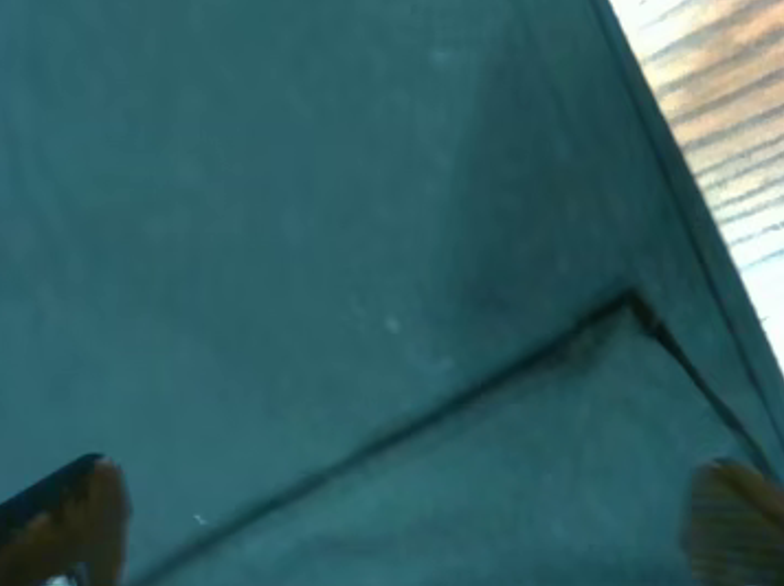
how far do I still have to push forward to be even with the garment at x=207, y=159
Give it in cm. That'd be 15.6 cm.
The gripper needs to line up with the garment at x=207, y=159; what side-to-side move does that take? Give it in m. Around 0.067 m to the left.
